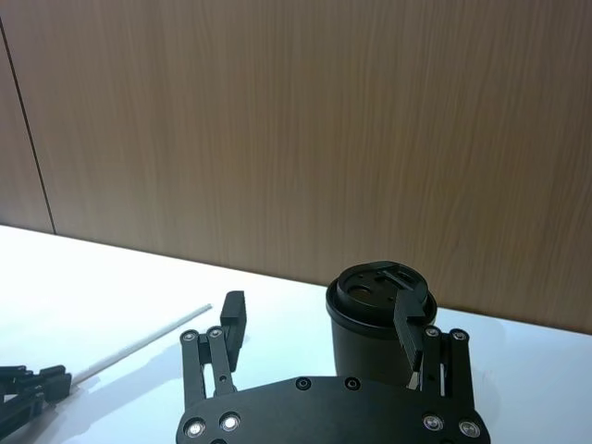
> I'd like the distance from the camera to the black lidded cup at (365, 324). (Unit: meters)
roughly 0.264 meters
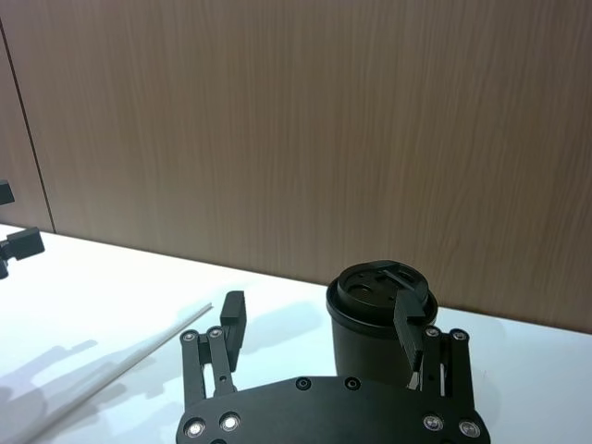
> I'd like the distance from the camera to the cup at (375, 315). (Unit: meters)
roughly 0.263 meters
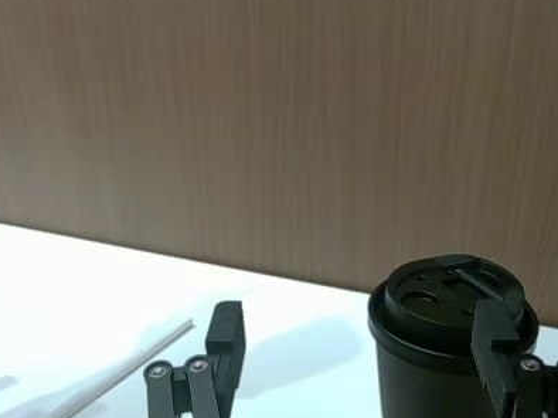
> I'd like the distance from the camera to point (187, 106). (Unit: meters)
roughly 0.490 meters
